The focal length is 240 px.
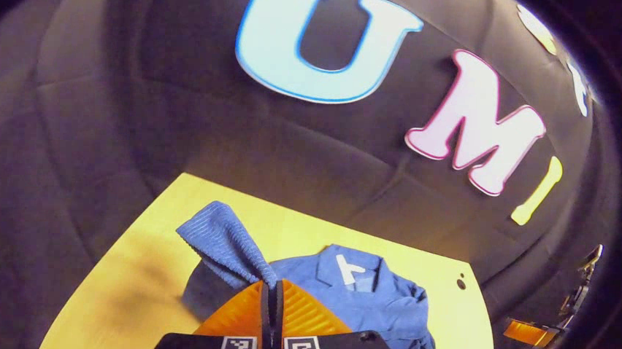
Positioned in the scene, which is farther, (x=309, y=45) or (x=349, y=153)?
(x=349, y=153)

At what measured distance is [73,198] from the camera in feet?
1.163

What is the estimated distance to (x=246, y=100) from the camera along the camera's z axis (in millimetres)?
396

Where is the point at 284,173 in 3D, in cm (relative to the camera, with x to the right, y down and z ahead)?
(-5.7, -0.4, 50.4)

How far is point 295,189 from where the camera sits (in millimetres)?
536

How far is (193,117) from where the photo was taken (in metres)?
0.402

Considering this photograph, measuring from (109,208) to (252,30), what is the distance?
643 millimetres

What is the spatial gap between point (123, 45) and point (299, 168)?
0.480 metres

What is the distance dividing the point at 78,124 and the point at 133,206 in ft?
1.150

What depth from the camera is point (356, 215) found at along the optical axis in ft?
1.952

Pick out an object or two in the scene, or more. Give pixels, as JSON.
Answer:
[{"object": "cuff", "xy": [222, 240]}]

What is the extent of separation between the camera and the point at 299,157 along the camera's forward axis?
1.571 feet

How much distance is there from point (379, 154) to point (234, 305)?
443mm

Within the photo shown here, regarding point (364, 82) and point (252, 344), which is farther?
point (364, 82)

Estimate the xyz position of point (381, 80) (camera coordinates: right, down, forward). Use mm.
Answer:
(131, -191, 375)

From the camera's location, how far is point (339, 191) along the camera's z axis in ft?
1.778

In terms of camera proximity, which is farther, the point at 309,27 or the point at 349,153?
the point at 349,153

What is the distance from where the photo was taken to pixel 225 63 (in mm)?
345
